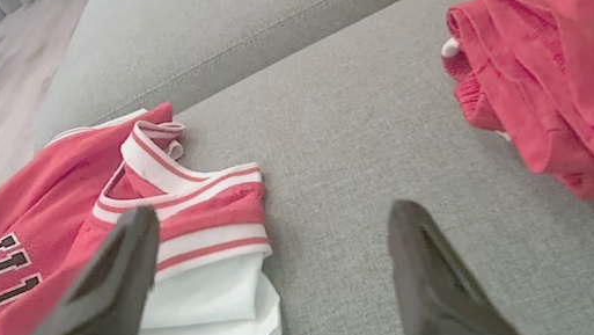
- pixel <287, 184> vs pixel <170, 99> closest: pixel <287, 184>
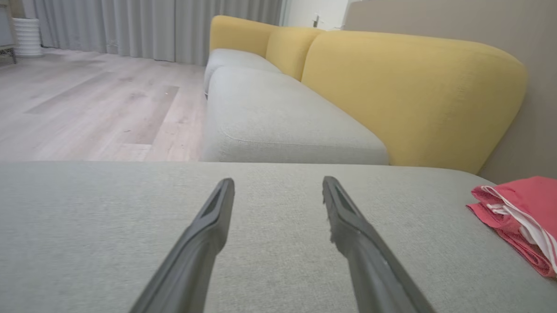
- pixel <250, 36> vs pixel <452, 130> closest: pixel <452, 130>
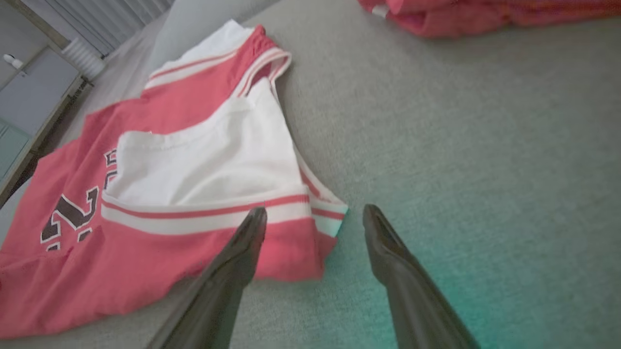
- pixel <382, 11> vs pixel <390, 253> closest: pixel <390, 253>
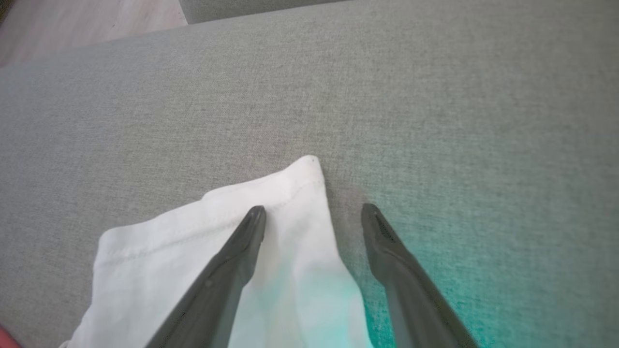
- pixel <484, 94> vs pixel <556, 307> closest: pixel <556, 307>
